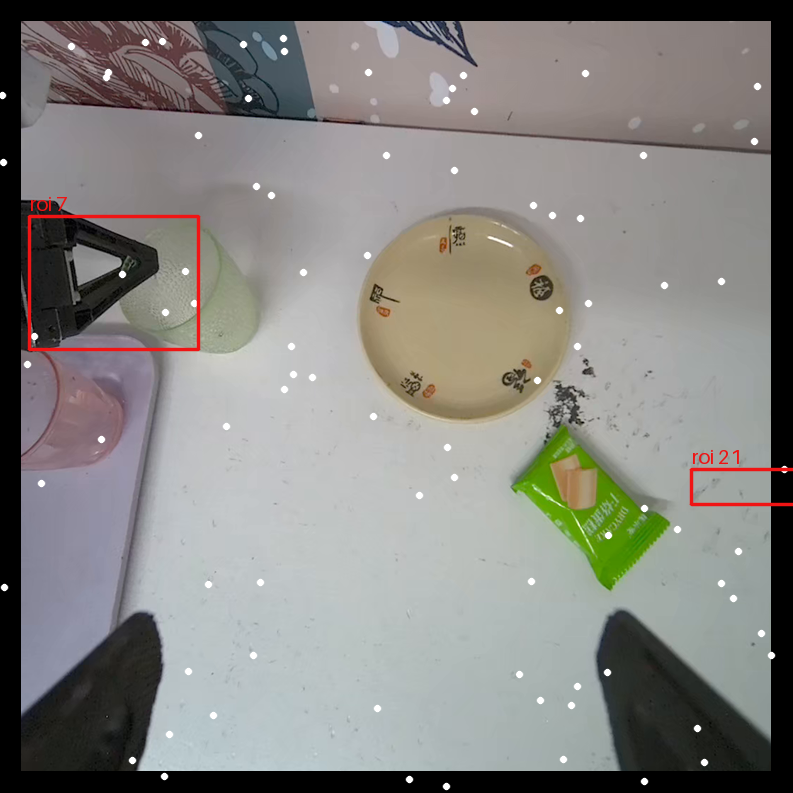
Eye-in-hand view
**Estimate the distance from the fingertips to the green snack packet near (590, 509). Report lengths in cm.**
24.5

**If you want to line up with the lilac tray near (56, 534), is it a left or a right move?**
left

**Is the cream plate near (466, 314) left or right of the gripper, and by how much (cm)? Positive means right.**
6.7

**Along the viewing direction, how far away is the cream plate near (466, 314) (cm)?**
35.9

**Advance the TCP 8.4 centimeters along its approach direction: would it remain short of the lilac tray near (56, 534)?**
yes

